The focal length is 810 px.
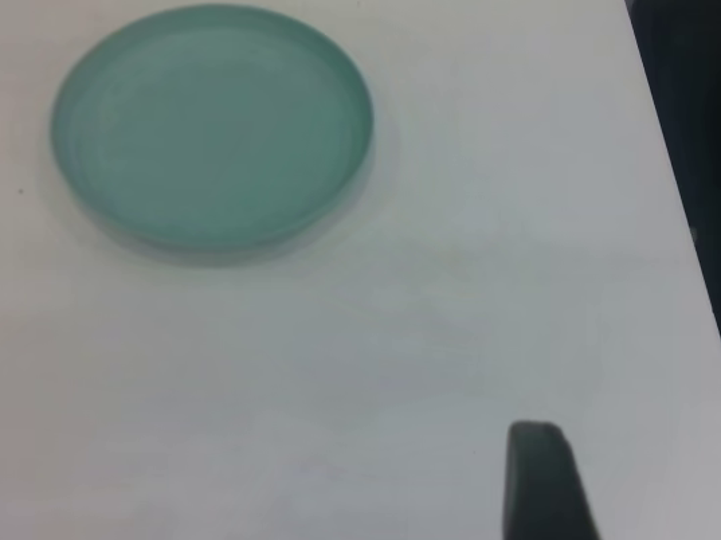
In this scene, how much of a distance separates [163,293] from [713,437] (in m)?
0.327

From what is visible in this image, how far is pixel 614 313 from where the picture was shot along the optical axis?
19.59 inches

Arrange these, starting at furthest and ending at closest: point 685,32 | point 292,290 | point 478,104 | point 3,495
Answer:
1. point 685,32
2. point 478,104
3. point 292,290
4. point 3,495

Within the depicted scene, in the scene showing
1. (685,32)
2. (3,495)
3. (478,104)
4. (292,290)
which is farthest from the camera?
(685,32)

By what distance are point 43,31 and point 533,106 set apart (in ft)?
1.163

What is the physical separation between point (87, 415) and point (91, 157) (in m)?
0.170

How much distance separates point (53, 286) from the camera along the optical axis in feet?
1.604

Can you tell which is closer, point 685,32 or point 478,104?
point 478,104

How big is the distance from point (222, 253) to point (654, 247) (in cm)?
27.4

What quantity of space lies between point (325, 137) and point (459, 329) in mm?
162

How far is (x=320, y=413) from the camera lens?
17.95 inches

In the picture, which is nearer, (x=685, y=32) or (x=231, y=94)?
(x=231, y=94)

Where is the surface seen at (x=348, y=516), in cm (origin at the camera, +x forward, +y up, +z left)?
(42.7, -12.9, 0.6)

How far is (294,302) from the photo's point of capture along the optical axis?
1.613 feet

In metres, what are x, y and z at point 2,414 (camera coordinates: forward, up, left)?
(0.446, -0.078, 0.193)

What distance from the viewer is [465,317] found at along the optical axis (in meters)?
0.493

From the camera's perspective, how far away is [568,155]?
1.846ft

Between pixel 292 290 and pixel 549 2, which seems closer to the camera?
pixel 292 290

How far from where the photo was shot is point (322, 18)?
24.45 inches

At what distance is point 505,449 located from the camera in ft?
1.475

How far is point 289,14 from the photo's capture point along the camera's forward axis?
620 mm

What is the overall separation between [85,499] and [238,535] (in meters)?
0.081

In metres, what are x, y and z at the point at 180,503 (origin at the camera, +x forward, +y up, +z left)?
(0.426, -0.121, 0.093)
